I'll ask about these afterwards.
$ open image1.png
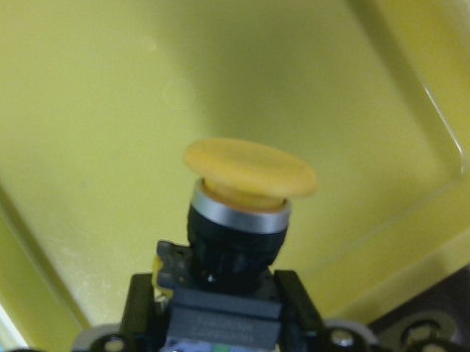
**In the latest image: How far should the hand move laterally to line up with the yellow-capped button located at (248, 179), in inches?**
Right: 0.3 inches.

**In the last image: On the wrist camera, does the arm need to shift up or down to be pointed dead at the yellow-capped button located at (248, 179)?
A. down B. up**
B. up

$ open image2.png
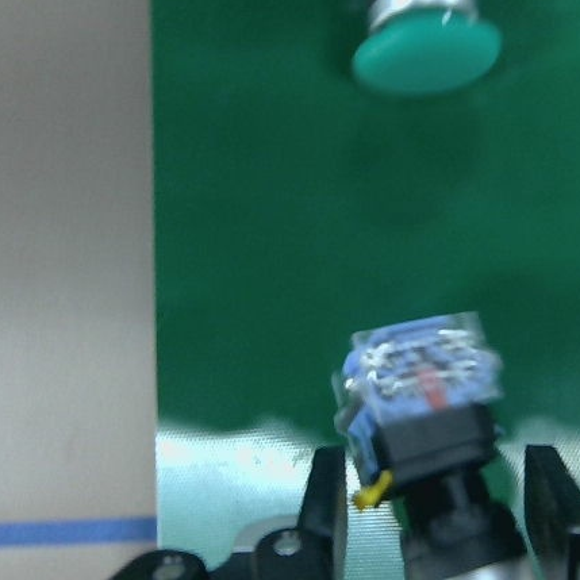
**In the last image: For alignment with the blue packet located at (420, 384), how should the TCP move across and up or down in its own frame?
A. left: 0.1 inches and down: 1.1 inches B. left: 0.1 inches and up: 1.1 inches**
B. left: 0.1 inches and up: 1.1 inches

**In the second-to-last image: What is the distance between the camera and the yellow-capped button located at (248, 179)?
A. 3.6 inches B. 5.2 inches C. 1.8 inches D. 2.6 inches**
B. 5.2 inches

